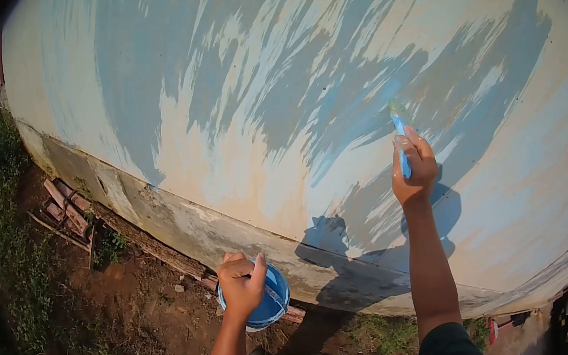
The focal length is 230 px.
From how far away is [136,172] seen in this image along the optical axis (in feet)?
2.854

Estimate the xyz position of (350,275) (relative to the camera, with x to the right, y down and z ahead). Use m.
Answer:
(0.305, 0.449, 0.932)

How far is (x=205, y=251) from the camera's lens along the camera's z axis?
116.3 cm

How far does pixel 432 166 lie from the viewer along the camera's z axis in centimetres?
31.3

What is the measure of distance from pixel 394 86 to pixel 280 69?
24.3 centimetres

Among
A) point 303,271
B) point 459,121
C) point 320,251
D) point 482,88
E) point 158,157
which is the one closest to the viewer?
point 482,88

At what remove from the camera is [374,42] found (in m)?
0.354

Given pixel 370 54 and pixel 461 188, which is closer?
pixel 370 54

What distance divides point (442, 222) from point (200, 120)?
0.812 metres

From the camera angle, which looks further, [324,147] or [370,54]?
[324,147]

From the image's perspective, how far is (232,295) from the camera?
0.327 metres

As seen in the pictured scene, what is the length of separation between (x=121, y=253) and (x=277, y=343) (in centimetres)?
128.1

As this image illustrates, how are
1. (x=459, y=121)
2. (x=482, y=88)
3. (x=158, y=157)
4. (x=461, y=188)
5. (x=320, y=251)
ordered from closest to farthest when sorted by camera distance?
(x=482, y=88), (x=459, y=121), (x=461, y=188), (x=158, y=157), (x=320, y=251)

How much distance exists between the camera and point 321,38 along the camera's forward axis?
0.378m

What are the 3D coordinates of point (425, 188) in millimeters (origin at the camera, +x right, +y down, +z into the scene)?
(241, 14, 329)

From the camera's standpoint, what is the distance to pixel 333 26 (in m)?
0.356

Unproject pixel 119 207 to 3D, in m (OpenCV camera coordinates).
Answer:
(-1.144, 0.172, 1.239)

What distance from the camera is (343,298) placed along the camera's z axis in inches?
45.74

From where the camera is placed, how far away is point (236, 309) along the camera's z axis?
0.325 m

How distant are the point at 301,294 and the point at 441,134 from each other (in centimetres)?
118.1

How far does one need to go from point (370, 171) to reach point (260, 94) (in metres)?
0.338

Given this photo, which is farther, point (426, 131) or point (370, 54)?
point (426, 131)

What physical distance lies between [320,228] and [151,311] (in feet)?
4.196
